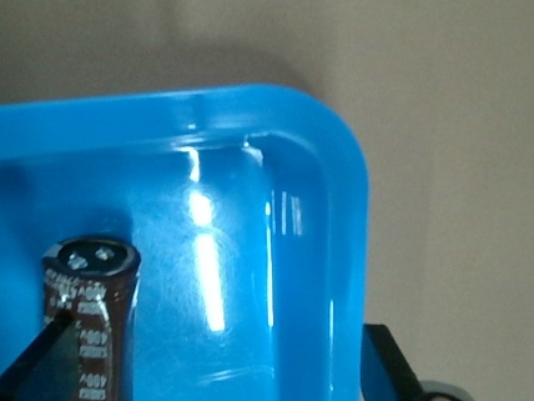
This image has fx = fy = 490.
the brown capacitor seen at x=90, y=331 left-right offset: 1.5 inches to the left
